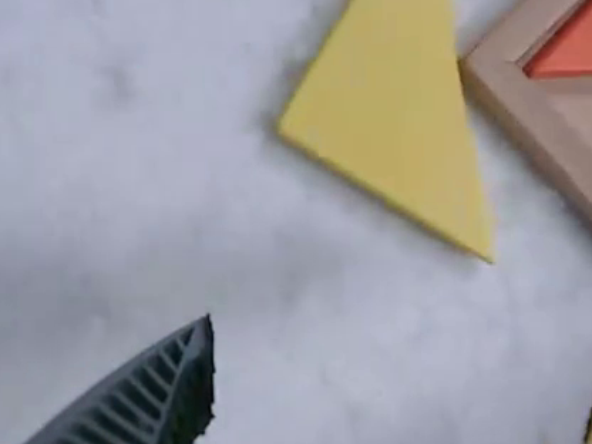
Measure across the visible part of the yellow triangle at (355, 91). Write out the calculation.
True size ≈ 4.7 cm
Endpoints: (284, 105), (459, 73)
Size in the image = √((459 − 284)² + (105 − 73)²) = 178 px
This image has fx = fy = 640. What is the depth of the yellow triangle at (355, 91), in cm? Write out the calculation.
Distance = focal length × true size ÷ size in the image = 640 × 4.7 ÷ 178 = 16.9 cm
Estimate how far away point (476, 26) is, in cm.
17.1
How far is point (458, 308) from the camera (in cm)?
17.7
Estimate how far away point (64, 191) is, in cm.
17.0
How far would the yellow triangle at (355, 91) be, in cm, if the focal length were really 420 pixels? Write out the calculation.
Distance = focal length × true size ÷ size in the image = 420 × 4.7 ÷ 178 = 11.1 cm
